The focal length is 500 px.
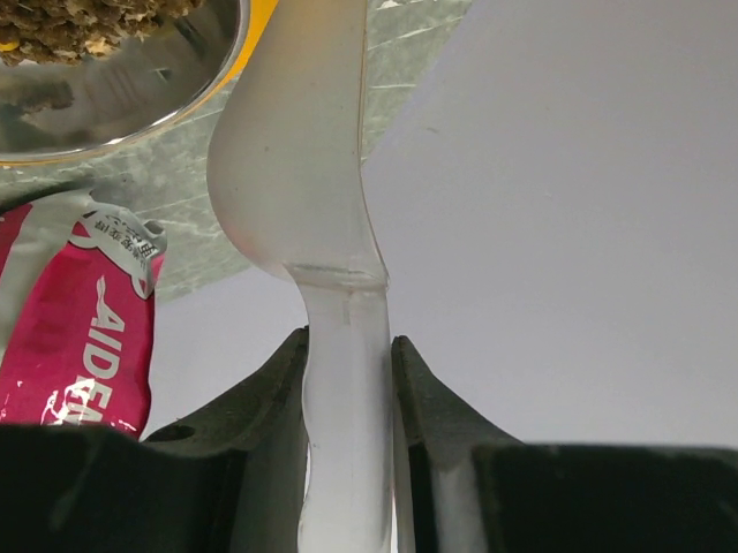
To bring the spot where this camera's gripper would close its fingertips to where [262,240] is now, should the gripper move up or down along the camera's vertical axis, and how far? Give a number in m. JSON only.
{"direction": "up", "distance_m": 0.029}

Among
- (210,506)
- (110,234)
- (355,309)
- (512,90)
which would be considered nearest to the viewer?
(210,506)

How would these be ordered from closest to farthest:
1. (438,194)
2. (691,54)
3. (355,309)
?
(355,309) → (691,54) → (438,194)

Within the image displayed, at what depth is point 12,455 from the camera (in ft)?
0.108

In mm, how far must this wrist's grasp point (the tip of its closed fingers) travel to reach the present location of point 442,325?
515

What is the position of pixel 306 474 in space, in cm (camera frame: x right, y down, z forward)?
(-1.5, 4.7, 11.8)

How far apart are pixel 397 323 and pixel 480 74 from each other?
42.0cm

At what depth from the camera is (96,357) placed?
0.317 meters

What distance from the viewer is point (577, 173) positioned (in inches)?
15.03

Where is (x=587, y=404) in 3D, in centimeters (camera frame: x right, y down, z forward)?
(21.5, 12.7, 48.4)

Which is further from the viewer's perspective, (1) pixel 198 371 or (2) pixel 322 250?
(1) pixel 198 371

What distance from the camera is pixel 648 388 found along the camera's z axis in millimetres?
413

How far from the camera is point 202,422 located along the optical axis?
79 mm

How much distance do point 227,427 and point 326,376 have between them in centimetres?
4.7

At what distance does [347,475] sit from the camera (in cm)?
11.5

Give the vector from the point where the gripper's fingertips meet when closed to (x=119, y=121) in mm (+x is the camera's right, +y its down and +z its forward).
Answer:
(-119, -95, 97)

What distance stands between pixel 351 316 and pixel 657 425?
0.406 m

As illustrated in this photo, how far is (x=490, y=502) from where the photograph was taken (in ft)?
0.120

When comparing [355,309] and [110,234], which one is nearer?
[355,309]

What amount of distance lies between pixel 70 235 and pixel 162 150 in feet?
0.294

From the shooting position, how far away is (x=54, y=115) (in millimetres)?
230

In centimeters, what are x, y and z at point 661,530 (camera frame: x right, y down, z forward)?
(1.8, 1.6, 3.0)

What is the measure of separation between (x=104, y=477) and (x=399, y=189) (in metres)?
0.576

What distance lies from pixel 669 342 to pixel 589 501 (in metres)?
0.410

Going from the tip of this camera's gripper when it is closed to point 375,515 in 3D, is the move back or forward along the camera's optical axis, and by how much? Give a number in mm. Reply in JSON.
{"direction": "back", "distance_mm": 36}

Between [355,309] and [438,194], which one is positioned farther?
[438,194]

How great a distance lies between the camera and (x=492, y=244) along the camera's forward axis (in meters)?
0.501
